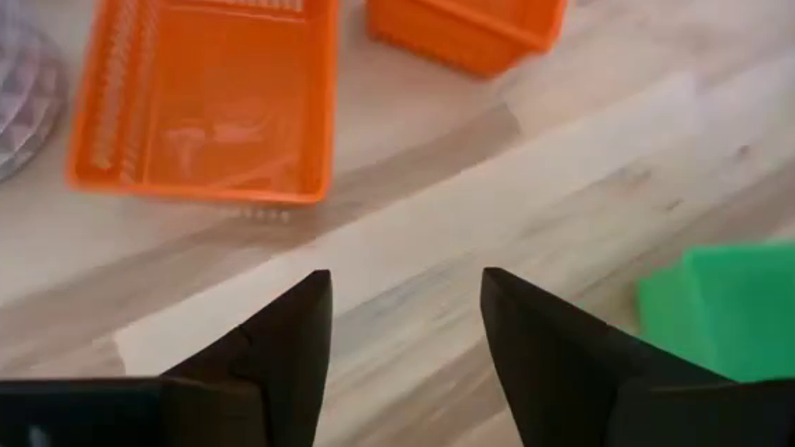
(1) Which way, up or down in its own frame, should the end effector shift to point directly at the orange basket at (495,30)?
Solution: Move up.
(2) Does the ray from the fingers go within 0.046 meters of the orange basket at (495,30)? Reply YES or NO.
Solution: NO
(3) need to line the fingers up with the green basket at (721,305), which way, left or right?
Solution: My answer: right.
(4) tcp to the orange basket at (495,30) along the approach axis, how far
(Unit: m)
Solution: 0.166 meters.
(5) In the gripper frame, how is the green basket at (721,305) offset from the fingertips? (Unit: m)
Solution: Move the gripper 0.219 meters to the right, 0.100 meters down and 0.155 meters forward.
